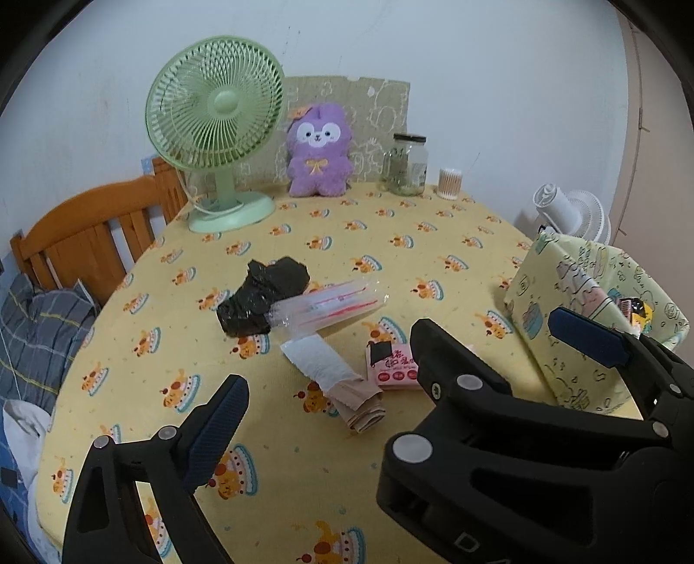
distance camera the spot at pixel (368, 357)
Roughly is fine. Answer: Approx. 21 centimetres.
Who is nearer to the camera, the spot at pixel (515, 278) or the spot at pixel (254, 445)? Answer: The spot at pixel (254, 445).
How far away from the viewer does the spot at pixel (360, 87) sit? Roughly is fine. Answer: Approx. 47 centimetres.
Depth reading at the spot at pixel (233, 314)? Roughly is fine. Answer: Approx. 21 centimetres.
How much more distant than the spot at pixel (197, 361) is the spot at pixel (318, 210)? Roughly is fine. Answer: Approx. 26 centimetres.
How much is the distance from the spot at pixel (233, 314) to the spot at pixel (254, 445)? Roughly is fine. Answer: Approx. 11 centimetres.
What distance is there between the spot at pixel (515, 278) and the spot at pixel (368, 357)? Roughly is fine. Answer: Approx. 17 centimetres.
